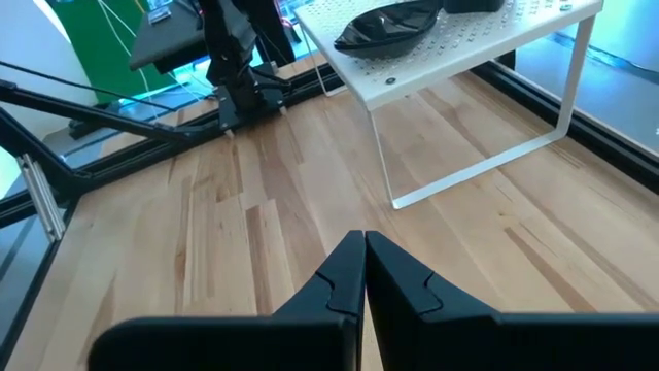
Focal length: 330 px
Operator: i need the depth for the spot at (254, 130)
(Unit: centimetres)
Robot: 60.4 cm.
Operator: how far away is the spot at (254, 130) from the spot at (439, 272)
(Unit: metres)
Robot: 0.416 m.
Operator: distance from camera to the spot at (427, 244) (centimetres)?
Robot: 34.9 cm.
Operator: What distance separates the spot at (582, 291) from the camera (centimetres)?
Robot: 27.8 cm.
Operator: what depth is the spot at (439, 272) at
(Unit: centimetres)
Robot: 32.5 cm.
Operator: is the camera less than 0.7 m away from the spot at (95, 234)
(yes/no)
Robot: Yes.
